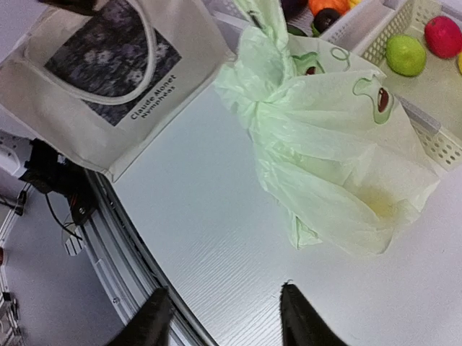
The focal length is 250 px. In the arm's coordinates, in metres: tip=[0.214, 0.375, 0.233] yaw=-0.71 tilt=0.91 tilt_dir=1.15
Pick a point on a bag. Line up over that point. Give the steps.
Bag: at (332, 144)
Where the gripper would land: (289, 277)
Offset right in the image: about 0.060 m
Offset up in the image: about 0.093 m
Image right, in the arm's axes = (cos(yaw), sin(yaw)) = (cos(-0.71), sin(-0.71)) = (0.758, -0.652)
Image up, in the arm's axes = (-sin(yaw), cos(yaw)) = (0.652, 0.758)
Move = offset right * image right + offset up * image up = 0.060 * (0.758, -0.652) + 0.093 * (0.652, 0.758) = (0.106, 0.031) m
Goal = tip + move = (0.214, 0.375) + (0.106, 0.031) = (0.320, 0.406) m
Length of the move = sqrt(0.106^2 + 0.031^2) = 0.110 m
Already lined up (within 0.02 m)? 0.110 >= 0.02, so no
